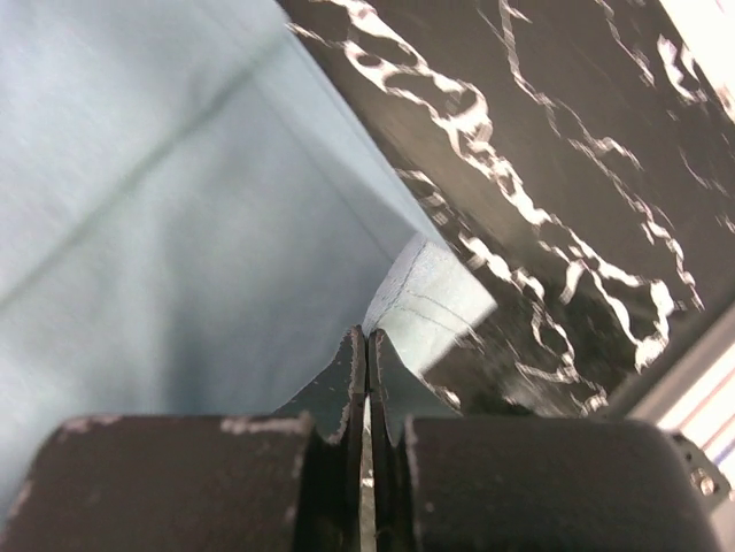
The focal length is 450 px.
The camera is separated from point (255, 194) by 20.7 cm.
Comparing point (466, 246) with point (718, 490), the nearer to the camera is point (466, 246).
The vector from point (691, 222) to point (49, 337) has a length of 34.3 cm.
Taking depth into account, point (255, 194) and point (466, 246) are 10.9 cm apart.
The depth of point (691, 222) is 26.0 cm.
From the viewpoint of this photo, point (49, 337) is 20.0 cm away.
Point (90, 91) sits 17.9 cm from the camera.
